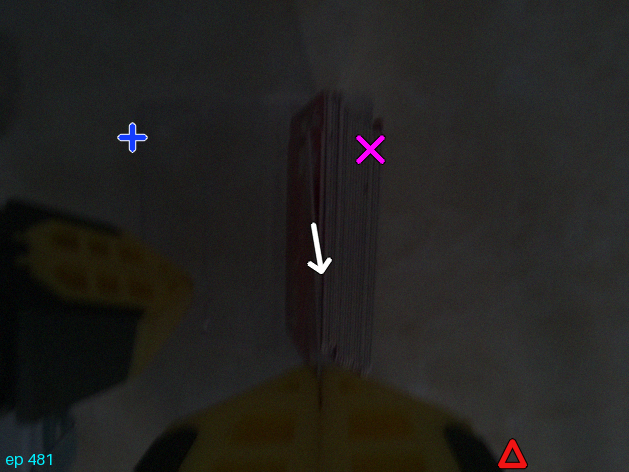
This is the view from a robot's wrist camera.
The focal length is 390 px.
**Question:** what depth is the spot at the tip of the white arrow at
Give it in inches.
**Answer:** about 5.0 in

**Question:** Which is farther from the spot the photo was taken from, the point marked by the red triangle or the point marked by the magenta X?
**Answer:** the point marked by the red triangle

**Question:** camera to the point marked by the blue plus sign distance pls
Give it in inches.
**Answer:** about 8.4 in

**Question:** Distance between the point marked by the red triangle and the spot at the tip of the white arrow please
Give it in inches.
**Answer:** about 6.9 in

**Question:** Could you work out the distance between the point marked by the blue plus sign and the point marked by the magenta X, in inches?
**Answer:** about 5.9 in

